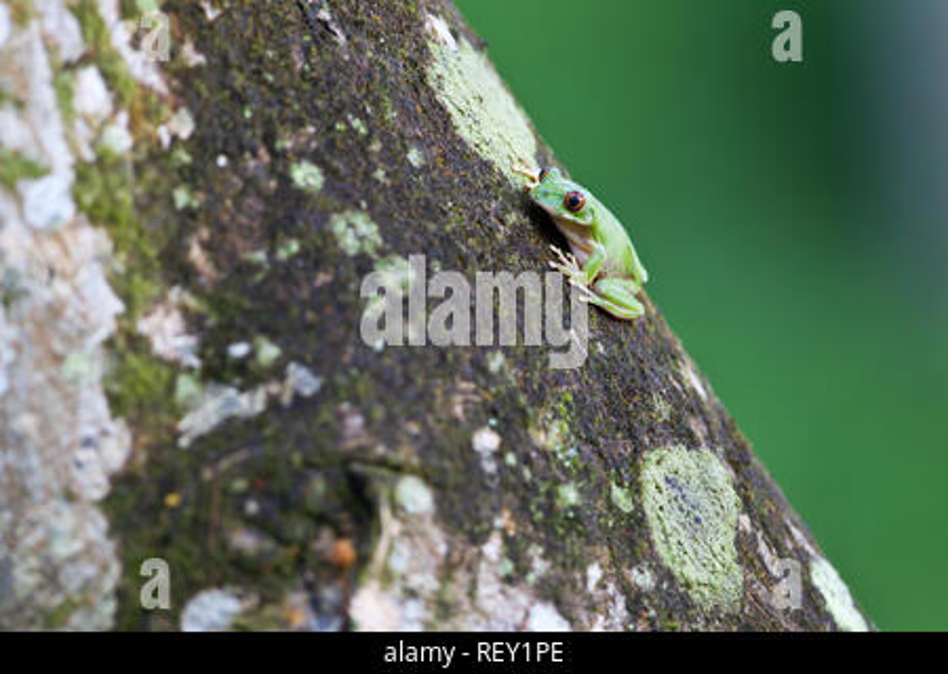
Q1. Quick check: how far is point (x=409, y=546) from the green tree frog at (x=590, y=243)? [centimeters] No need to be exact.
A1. Somewhere around 12 cm.

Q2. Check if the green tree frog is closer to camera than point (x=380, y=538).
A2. nope

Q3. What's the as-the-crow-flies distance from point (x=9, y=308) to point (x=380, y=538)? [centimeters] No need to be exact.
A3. Close to 7 cm.

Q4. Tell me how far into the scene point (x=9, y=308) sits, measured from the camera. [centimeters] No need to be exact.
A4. The camera is 24 cm from point (x=9, y=308).

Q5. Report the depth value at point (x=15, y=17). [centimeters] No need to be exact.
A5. Somewhere near 24 cm.

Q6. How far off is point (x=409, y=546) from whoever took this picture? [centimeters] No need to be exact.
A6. Around 26 cm.

